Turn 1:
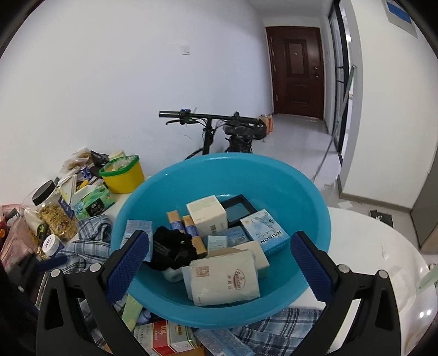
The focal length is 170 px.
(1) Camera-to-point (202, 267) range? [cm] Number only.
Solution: 17.3
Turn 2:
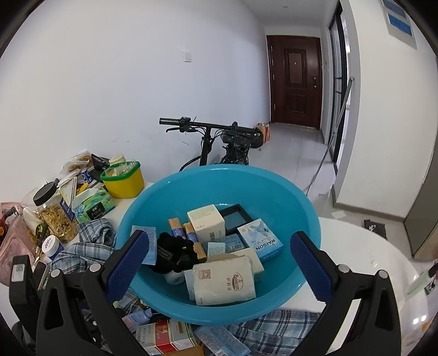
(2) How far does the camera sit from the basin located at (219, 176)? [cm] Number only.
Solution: 40.9
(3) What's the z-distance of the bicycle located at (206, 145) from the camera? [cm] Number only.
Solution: 85.7
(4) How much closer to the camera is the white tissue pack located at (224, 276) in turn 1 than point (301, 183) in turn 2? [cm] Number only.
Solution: 158.1
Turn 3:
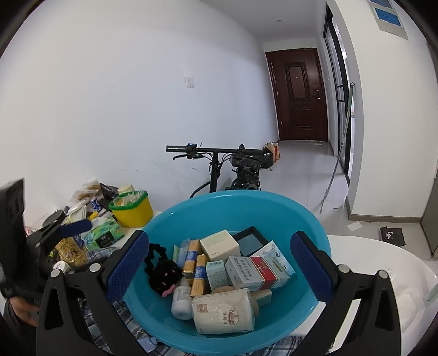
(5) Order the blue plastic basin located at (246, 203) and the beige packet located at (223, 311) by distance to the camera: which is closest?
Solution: beige packet
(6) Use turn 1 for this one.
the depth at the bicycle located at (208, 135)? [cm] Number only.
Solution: 82.7
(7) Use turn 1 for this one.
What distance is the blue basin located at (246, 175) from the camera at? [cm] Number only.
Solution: 37.3
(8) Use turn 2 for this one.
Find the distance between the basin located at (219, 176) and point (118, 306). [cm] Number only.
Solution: 36.8
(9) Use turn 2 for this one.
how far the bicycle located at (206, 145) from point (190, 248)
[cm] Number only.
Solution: 68.0
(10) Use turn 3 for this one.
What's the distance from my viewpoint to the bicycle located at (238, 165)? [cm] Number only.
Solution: 124.0
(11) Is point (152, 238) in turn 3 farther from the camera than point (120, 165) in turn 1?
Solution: Nope.
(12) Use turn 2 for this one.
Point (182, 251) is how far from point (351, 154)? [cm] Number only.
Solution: 140.3
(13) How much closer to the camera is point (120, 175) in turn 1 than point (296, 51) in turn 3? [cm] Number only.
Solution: 209.7
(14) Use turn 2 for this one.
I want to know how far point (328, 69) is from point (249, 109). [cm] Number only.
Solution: 172.1
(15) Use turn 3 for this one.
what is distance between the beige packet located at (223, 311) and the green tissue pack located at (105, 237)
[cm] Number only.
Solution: 42.9
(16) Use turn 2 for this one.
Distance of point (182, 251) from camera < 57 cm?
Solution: Yep.
